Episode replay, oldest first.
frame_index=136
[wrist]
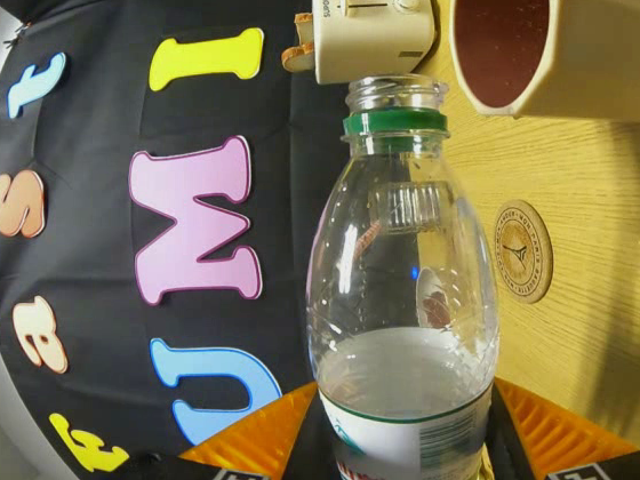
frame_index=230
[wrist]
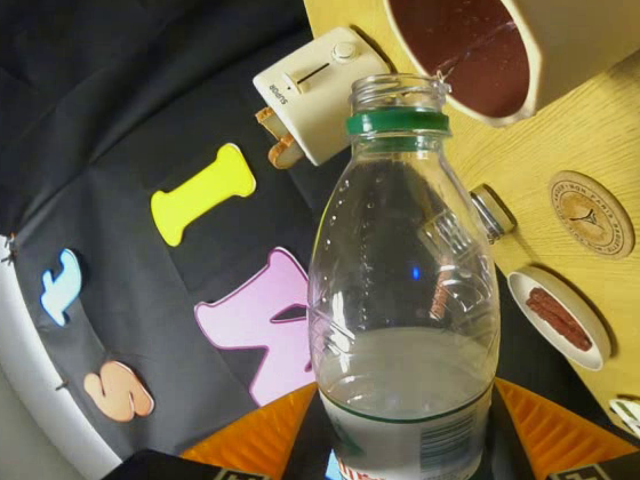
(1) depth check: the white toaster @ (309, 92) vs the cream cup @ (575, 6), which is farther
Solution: The white toaster
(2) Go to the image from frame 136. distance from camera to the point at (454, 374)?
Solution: 10 centimeters
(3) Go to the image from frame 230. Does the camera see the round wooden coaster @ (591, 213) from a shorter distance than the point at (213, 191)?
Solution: Yes
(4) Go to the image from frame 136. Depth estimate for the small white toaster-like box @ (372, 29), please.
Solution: 38 centimeters
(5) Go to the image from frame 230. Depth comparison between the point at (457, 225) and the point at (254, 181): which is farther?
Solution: The point at (254, 181)
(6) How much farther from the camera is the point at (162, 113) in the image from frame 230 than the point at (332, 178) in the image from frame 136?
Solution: 23 centimeters
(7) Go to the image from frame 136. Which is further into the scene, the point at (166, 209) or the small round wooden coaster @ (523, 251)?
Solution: The point at (166, 209)
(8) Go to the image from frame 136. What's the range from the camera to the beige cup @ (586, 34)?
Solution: 7 centimeters
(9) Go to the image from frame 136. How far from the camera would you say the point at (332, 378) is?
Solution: 11 centimeters
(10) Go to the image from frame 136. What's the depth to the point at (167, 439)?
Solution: 76 centimeters
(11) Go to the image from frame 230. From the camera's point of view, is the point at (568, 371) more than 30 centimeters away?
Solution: Yes
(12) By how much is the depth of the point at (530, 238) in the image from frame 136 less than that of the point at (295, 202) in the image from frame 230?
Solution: 53 centimeters
